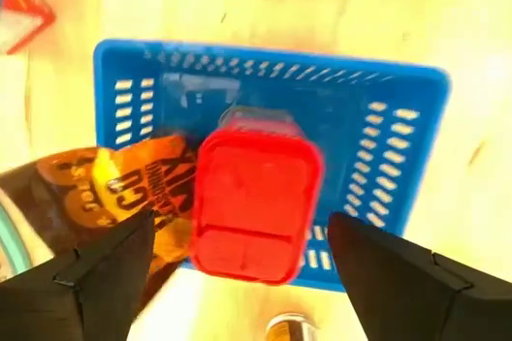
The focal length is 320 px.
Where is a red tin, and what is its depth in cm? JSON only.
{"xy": [256, 205], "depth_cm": 12.4}
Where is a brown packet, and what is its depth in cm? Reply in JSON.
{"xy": [126, 190], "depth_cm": 13.7}
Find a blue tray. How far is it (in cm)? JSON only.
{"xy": [383, 108], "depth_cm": 16.5}
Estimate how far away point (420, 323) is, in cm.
6.5
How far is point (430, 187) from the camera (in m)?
0.196
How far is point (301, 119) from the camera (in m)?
0.191
